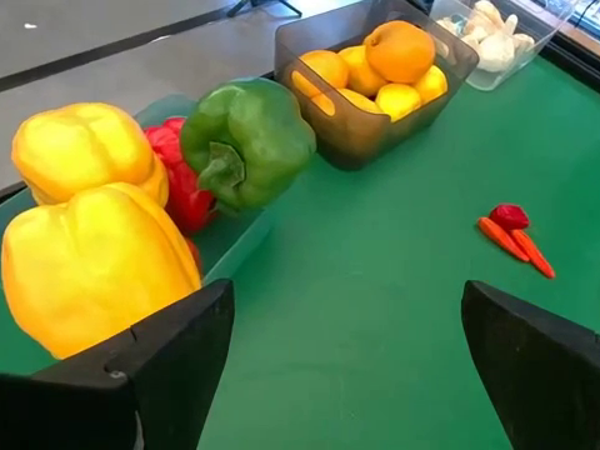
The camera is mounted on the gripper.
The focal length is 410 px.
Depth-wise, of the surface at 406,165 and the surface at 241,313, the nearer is the surface at 241,313.
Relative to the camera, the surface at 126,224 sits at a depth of 17.2 centimeters.
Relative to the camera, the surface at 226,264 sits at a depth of 28.1 centimeters.
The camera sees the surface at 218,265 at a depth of 26.1 centimeters.
